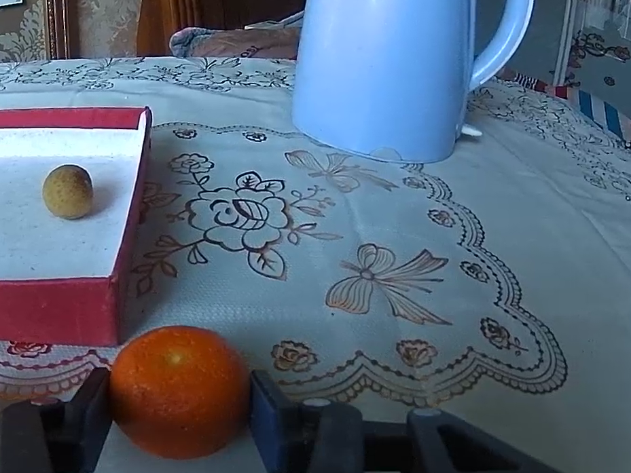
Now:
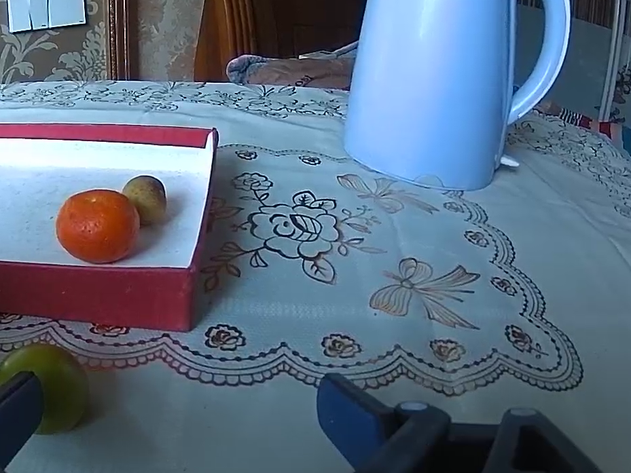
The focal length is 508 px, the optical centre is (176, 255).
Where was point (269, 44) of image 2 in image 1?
[215, 16]
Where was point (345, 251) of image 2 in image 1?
[296, 239]
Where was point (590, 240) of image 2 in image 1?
[562, 214]
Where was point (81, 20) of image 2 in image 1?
[17, 0]
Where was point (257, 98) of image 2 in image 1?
[199, 71]
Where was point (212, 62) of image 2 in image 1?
[155, 36]
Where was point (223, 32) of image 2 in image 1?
[166, 5]
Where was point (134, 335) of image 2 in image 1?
[56, 354]
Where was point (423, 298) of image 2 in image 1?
[386, 291]
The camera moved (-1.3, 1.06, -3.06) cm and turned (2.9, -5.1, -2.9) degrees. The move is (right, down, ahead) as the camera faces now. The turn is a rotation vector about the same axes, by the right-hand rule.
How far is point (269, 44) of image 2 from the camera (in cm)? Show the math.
Match in image 1: (215, 16)
Lens distortion: too large to triangulate
Estimated depth ≈ 124.1 cm
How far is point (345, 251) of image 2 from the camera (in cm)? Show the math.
Match in image 1: (296, 239)
Lens distortion: too large to triangulate
Estimated depth ≈ 28.4 cm
